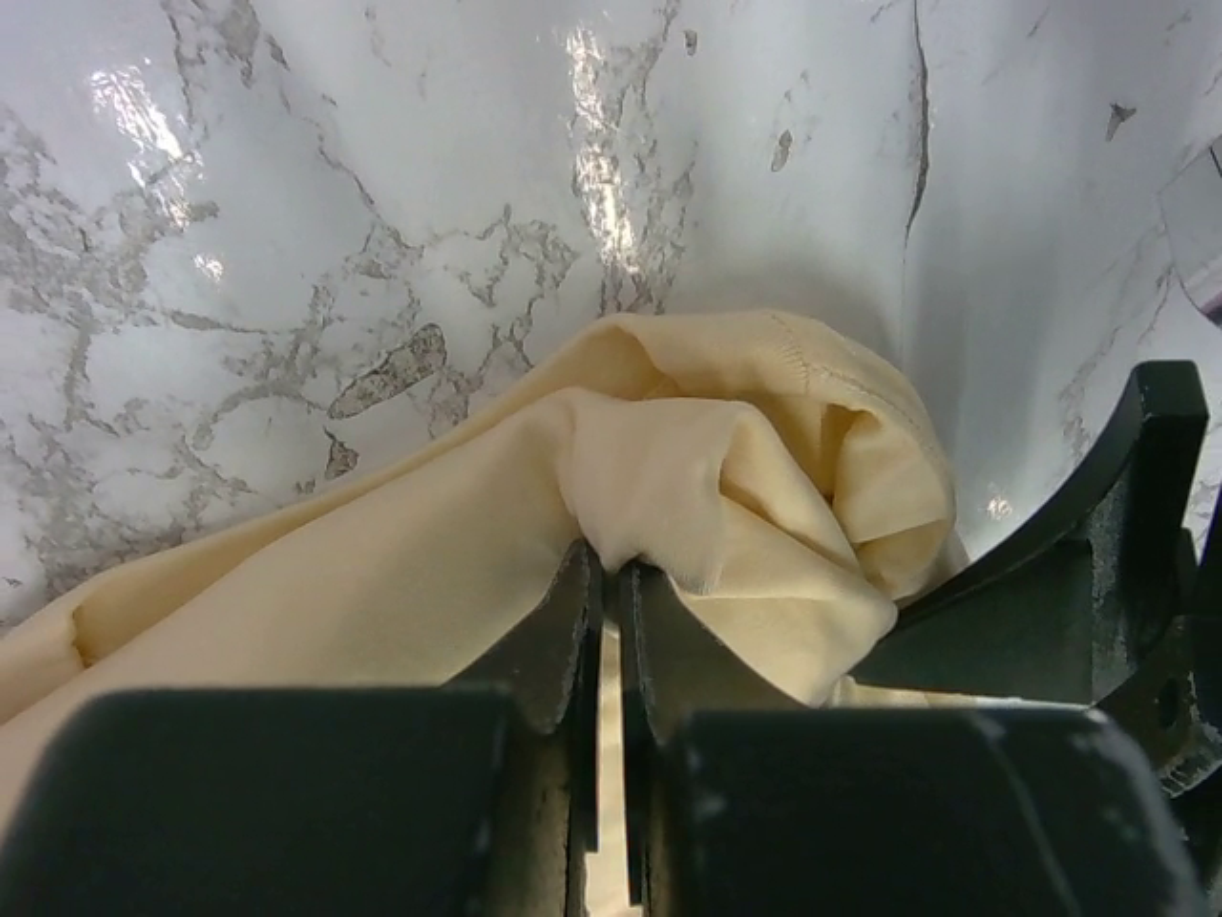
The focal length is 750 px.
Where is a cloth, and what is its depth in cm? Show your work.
Pixel: (745, 449)
Edges: (42, 610), (948, 475)
Size in the image = √((948 − 42)² + (610 − 475)²) = 916 px
Real size ≈ 18.3 cm
Distance from the camera = focal length × real size / size in the image = 750 × 18.3 / 916 = 15.0 cm
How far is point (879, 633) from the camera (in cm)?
17.8
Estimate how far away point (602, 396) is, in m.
0.148
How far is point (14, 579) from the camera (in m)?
0.140
